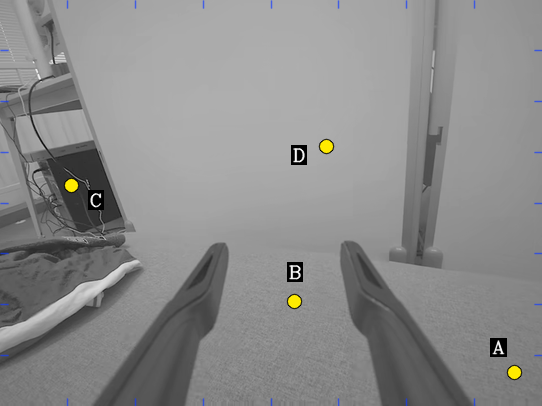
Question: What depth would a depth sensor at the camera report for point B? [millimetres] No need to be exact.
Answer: Point B has a depth from the camera of 306 mm.

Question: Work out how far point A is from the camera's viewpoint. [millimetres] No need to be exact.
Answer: Along the camera's viewing axis, point A is 197 mm out.

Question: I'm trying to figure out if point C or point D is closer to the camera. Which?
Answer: When point C and point D are compared by distance to the camera, the closer is point D.

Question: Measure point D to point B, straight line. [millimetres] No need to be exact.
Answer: Taking depth into account, point D and point B are 416 mm apart.

